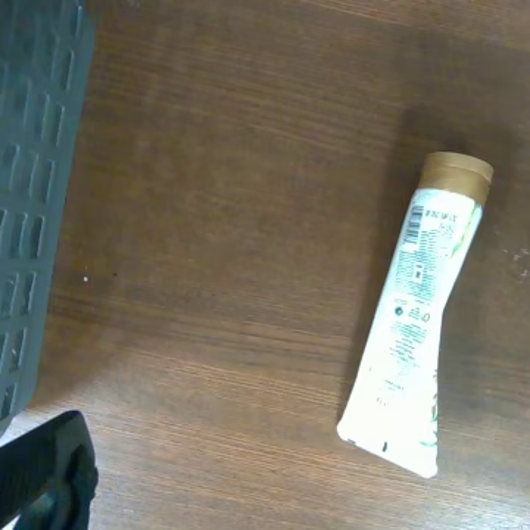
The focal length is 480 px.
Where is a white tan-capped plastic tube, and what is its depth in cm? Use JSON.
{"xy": [386, 426], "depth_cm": 32.6}
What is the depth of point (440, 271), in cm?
31.1
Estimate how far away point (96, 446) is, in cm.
35.2
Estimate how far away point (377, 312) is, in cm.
33.5
